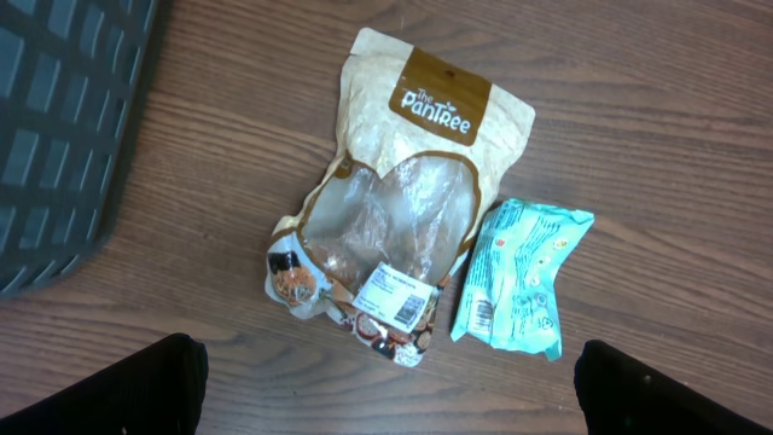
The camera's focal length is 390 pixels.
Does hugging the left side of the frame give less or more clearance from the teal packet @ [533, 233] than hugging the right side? More.
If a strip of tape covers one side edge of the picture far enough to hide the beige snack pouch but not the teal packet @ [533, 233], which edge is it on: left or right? Left.
